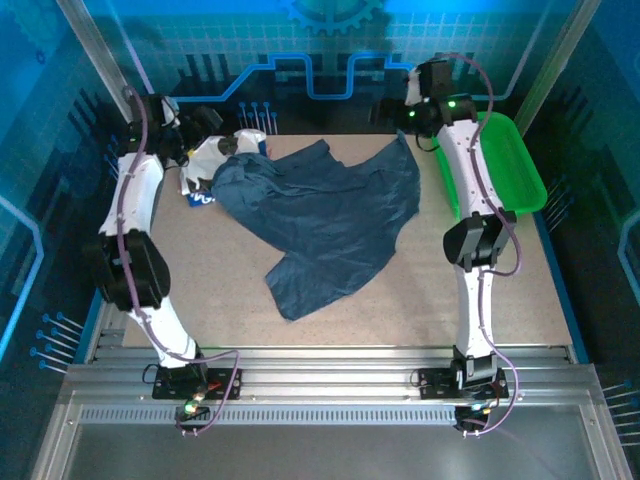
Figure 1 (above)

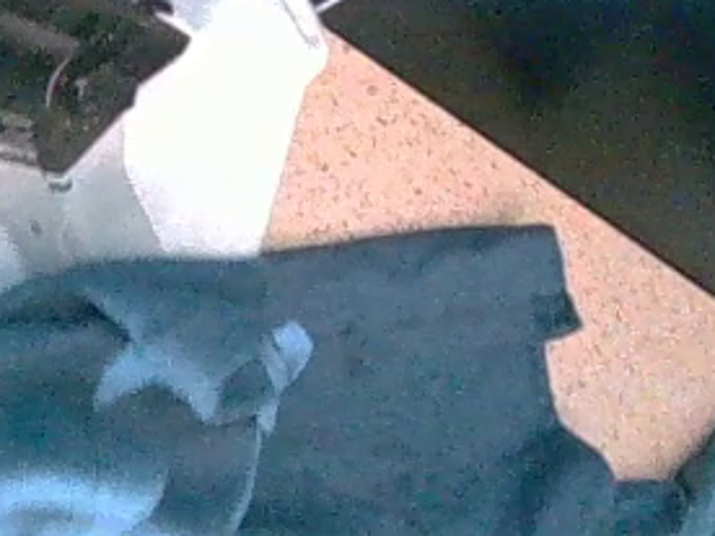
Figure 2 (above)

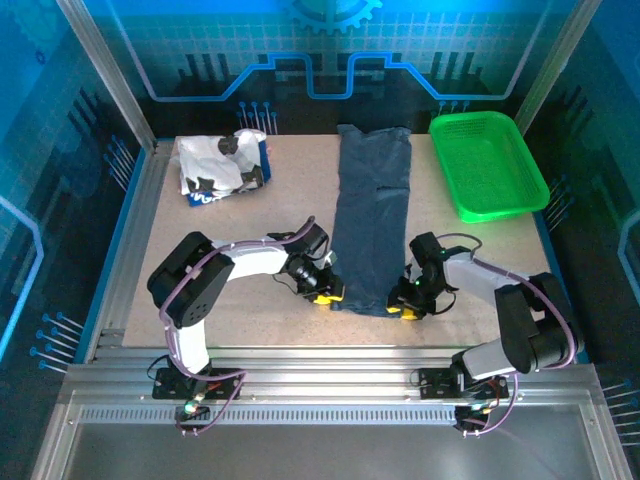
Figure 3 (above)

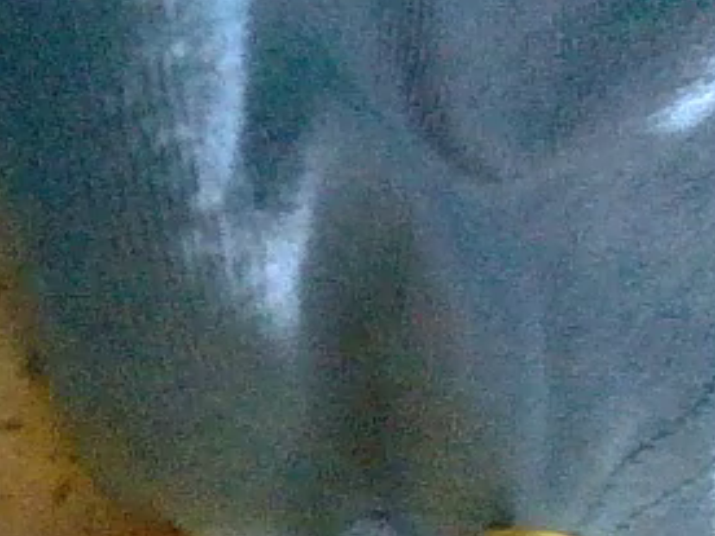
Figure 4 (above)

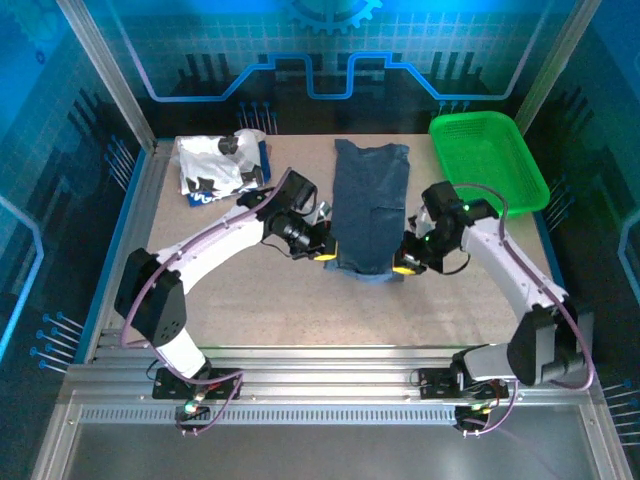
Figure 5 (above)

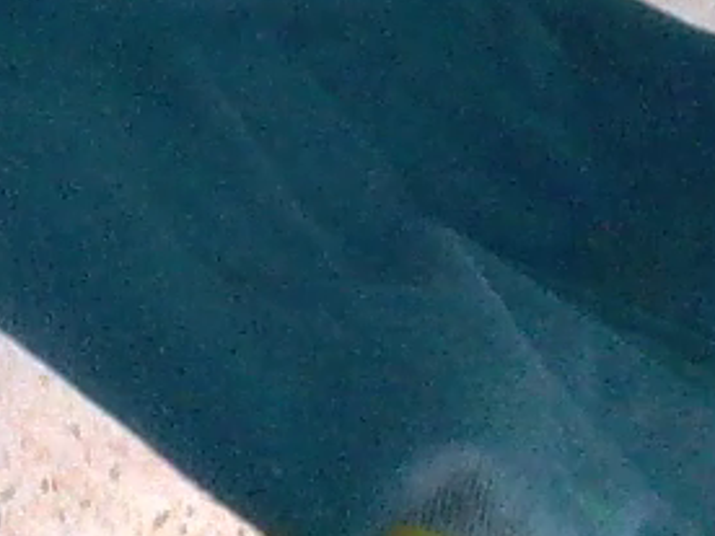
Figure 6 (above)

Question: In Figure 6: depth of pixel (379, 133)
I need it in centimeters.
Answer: 22.4

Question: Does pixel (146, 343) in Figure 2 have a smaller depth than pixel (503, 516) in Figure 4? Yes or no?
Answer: no

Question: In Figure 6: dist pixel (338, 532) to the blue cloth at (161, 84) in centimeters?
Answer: 13.2

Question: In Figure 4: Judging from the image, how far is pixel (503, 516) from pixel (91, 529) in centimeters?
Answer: 4.2

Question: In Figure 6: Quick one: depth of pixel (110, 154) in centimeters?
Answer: 17.1

